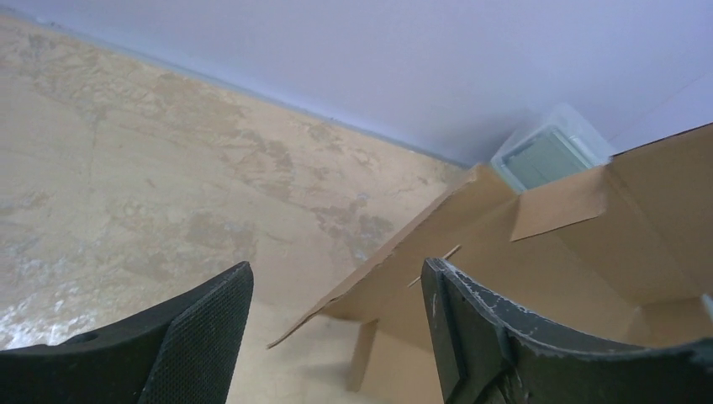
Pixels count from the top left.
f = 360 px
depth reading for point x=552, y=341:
3 inches.
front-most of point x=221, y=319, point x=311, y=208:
Point x=221, y=319.
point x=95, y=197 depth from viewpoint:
13 inches.
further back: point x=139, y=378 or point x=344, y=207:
Point x=344, y=207.
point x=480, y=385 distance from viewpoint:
3 inches.
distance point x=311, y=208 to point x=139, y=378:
16 inches.
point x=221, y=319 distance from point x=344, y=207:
16 inches.
